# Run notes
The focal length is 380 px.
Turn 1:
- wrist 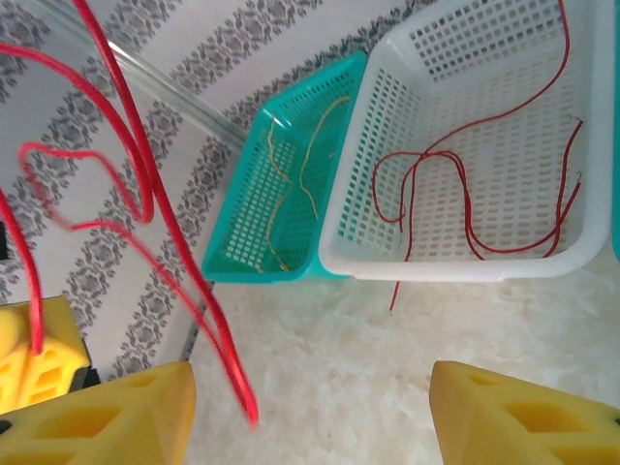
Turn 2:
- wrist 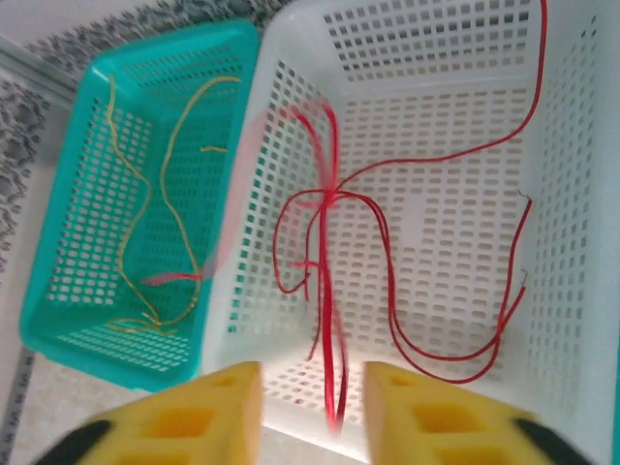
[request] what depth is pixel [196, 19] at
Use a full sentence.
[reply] By my estimate, pixel [196, 19] is 451mm from the camera.
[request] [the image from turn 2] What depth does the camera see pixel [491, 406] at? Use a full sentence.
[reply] Relative to the camera, pixel [491, 406] sits at a depth of 68mm.
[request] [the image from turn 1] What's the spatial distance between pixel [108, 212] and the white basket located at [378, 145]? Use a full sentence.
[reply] A string stretched from pixel [108, 212] to the white basket located at [378, 145] would measure 531mm.
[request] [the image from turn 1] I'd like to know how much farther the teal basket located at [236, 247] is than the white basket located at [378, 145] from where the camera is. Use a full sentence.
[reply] The camera's distance to the teal basket located at [236, 247] is greater than its distance to the white basket located at [378, 145] by 155mm.
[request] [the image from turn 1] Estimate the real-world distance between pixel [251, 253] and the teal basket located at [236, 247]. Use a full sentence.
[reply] From pixel [251, 253] to the teal basket located at [236, 247] it is 28mm.
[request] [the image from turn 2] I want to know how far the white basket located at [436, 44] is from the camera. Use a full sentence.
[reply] The distance from the camera to the white basket located at [436, 44] is 333mm.
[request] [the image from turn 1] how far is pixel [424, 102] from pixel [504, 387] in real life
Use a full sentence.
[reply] Pixel [504, 387] and pixel [424, 102] sit about 528mm from each other.
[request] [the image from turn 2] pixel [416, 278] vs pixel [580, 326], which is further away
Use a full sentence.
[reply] Of pixel [416, 278] and pixel [580, 326], the one with the larger depth is pixel [416, 278].
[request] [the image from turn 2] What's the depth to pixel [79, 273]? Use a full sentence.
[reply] Along the camera's viewing axis, pixel [79, 273] is 459mm out.
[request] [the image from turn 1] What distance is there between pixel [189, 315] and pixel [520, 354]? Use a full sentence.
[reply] Between pixel [189, 315] and pixel [520, 354], the distance is 659mm.
